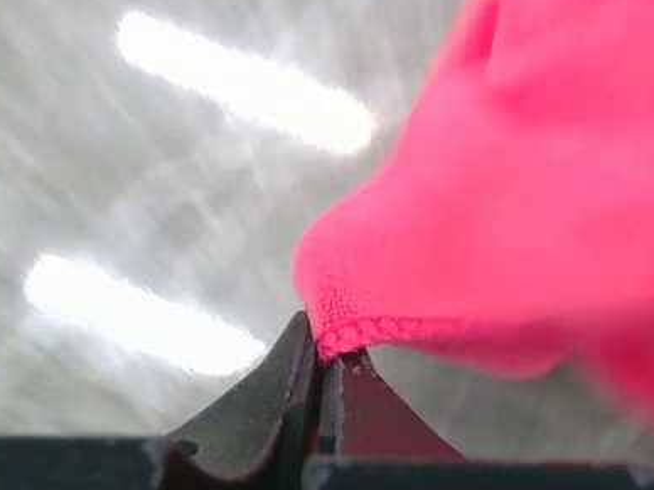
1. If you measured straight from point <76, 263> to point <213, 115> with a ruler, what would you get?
74 millimetres
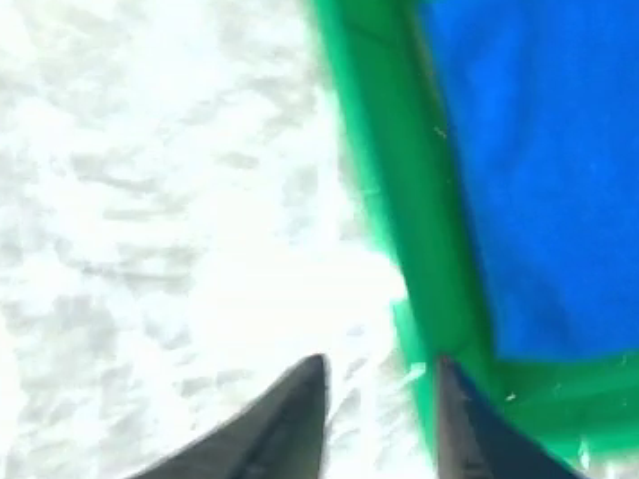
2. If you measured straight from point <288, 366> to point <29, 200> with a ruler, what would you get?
196 millimetres
